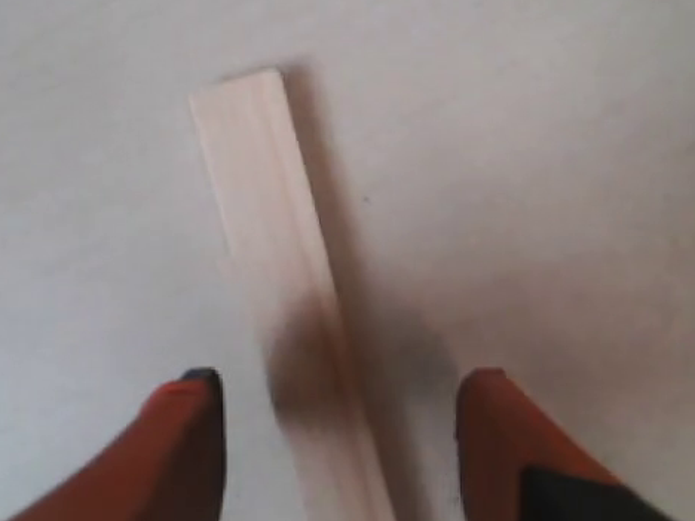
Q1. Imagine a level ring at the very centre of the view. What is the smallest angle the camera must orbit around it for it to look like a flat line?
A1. 84°.

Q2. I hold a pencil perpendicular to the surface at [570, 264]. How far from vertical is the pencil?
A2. 0°.

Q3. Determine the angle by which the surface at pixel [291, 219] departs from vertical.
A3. 86°.

